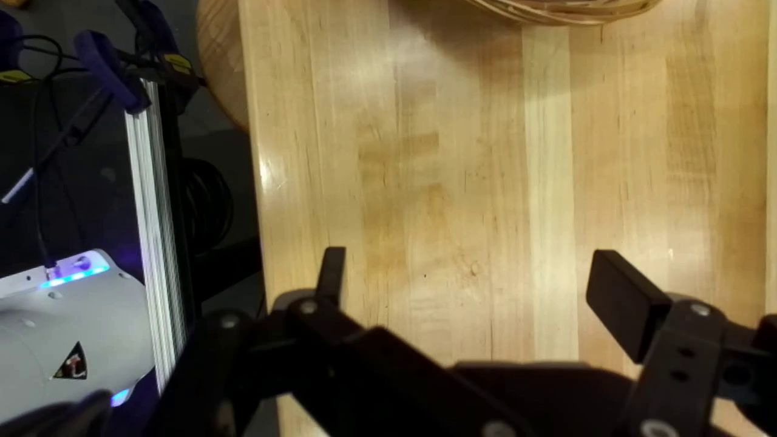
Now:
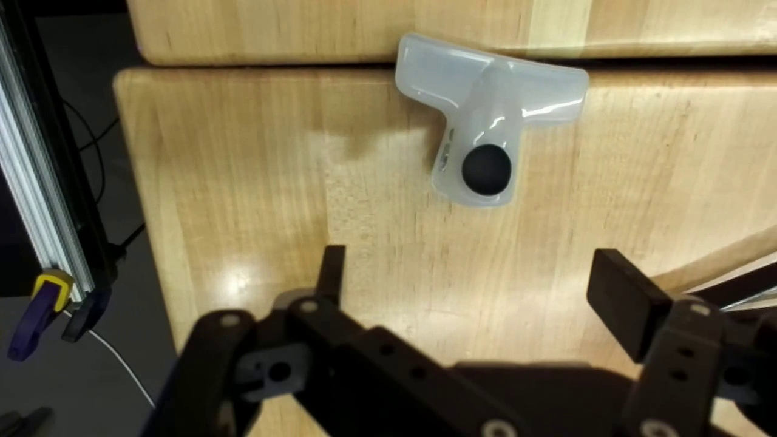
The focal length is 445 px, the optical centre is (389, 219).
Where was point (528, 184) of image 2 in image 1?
out of view
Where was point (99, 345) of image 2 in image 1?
out of view
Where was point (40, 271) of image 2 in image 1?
out of view
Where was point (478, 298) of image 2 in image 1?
out of view
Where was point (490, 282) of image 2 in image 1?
out of view
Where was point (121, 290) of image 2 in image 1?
out of view
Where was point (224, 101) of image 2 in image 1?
out of view
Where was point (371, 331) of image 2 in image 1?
on the gripper
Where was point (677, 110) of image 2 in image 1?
out of view
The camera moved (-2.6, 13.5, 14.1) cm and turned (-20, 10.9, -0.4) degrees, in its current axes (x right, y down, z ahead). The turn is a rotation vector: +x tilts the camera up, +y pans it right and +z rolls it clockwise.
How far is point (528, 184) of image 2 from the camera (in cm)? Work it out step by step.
Match in image 1: out of view, so can't triangulate
Estimated depth ≈ 23.4 cm
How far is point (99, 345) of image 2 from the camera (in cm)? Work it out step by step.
Match in image 1: out of view, so can't triangulate
Estimated depth ≈ 141.4 cm
